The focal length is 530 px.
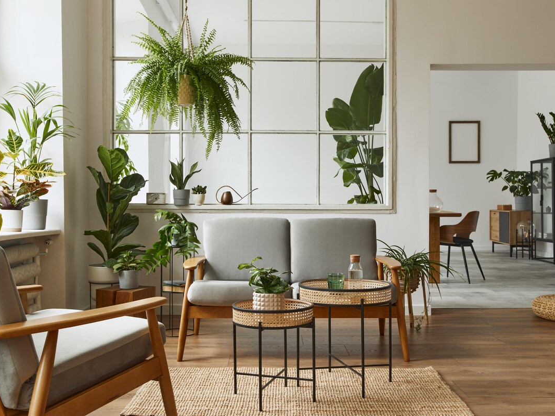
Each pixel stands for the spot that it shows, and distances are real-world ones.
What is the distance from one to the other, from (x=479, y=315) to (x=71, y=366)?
3.65 meters

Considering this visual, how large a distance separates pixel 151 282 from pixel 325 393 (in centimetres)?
234

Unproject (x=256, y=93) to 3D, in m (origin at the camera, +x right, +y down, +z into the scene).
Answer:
(-0.18, -0.99, 4.57)

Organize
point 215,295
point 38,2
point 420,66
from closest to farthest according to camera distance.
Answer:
point 215,295 → point 38,2 → point 420,66

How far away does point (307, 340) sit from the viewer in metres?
3.62

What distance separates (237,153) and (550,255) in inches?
260

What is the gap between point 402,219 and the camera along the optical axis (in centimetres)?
450

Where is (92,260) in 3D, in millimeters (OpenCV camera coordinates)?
(-1580, 447, 4489)

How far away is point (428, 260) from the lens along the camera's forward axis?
3.96 meters

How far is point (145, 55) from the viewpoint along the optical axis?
3574 millimetres

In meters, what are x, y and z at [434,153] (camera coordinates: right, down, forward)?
(3.02, -1.05, 10.15)

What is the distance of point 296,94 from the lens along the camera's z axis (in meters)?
4.59

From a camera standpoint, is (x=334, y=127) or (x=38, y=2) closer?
(x=38, y=2)

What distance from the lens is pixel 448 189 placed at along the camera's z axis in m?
10.2

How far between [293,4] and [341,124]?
3.68 feet

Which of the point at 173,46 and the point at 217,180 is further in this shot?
the point at 217,180

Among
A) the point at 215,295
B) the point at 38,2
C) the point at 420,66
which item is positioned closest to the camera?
the point at 215,295

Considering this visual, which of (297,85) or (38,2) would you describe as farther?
(297,85)

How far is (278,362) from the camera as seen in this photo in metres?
3.10

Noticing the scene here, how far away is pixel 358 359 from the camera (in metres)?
3.16

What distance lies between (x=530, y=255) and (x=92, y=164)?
7.37m

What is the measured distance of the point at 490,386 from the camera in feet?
8.88

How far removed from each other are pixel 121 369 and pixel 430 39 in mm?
3764
